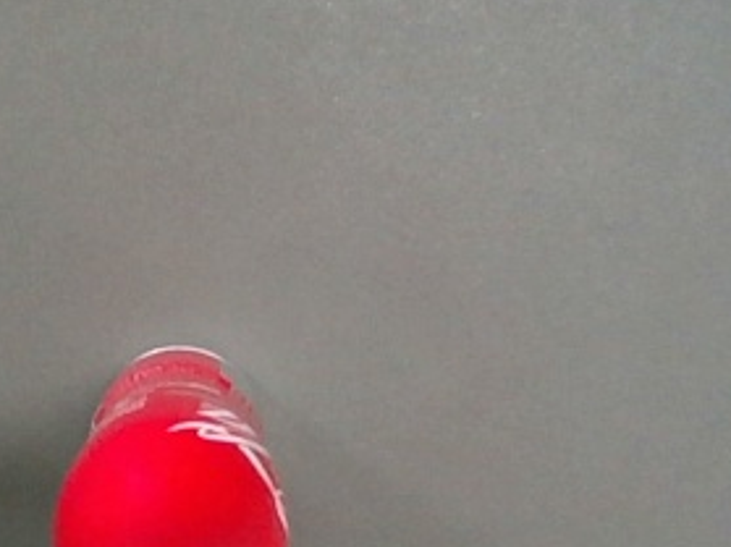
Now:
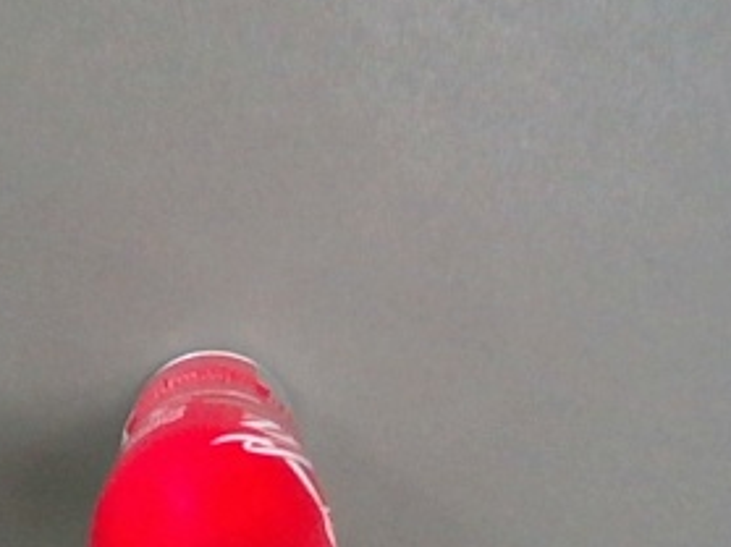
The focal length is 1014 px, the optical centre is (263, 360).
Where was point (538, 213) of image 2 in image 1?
[491, 182]
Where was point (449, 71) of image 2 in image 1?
[399, 47]
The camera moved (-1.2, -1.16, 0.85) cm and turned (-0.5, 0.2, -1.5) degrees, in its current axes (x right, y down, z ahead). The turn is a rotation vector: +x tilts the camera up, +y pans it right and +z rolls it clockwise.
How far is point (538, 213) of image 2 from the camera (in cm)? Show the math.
Same point in image 1: (491, 182)
Lens distortion: small
Corrected for the turn = (491, 182) rotated by (0.5, -0.2, 1.5) degrees = (492, 179)
Parallax in x = 492 - 538 = -46 px
Pixels from centre = 492 - 263 = 229 px
Depth = (focal length * move right - pixels from centre * move ahead) / parallax = (1014 * (-1.2) - 229 * 0.85) / (-46) = (-1216.8 - 194.65) / (-46) = -1411.45 / (-46) = 30.7 cm
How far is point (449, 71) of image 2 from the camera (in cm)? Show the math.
Same point in image 1: (399, 47)
Lens distortion: small
Corrected for the turn = (399, 47) rotated by (0.5, -0.2, 1.5) degrees = (404, 41)
Parallax in x = 404 - 449 = -45 px
Pixels from centre = 404 - 263 = 141 px
Depth = (focal length * move right - pixels from centre * move ahead) / parallax = (1014 * (-1.2) - 141 * 0.85) / (-45) = (-1216.8 - 119.85) / (-45) = -1336.65 / (-45) = 29.7 cm
